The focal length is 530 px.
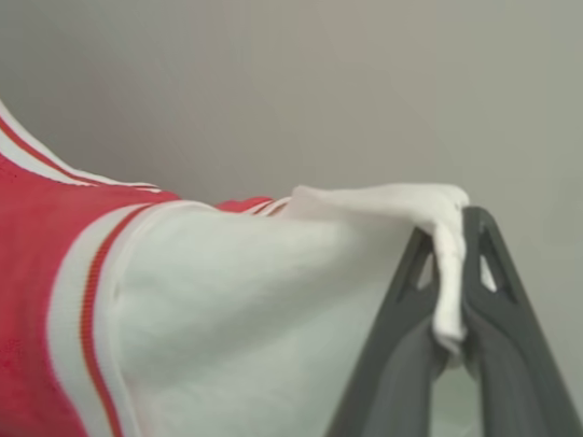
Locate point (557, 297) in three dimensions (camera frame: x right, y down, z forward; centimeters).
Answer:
(14.3, 4.5, 26.9)

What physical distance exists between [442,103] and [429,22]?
0.131ft

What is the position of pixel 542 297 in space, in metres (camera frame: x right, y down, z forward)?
(0.135, 0.045, 0.273)

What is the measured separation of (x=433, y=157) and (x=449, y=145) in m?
0.01

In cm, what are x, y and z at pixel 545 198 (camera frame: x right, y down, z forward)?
(12.6, -0.9, 24.7)

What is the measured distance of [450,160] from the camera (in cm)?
26.1

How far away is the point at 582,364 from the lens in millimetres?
282

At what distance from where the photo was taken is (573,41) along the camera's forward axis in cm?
21.1

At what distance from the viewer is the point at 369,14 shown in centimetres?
24.7

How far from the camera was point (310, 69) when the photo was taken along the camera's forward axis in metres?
0.28

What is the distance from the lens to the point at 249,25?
28.6 centimetres

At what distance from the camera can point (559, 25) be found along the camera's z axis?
8.28 inches

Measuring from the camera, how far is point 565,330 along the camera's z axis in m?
0.28

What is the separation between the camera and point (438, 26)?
0.768ft
